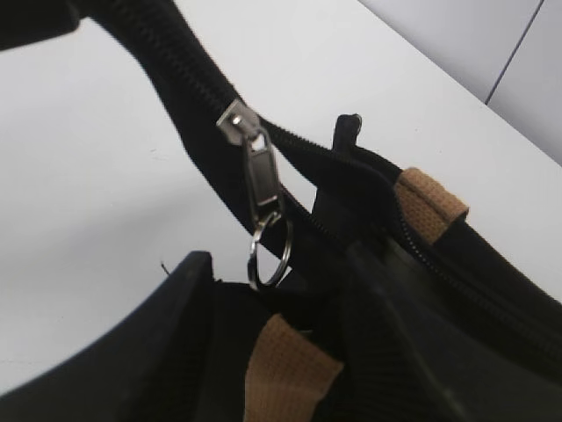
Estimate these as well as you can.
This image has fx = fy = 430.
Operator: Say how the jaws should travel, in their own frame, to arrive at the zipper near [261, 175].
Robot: 0.5 centimetres left, 2.9 centimetres up, 1.2 centimetres forward.
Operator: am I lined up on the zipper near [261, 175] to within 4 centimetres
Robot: Yep.
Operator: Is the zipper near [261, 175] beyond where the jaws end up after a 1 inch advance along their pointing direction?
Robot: Nope.
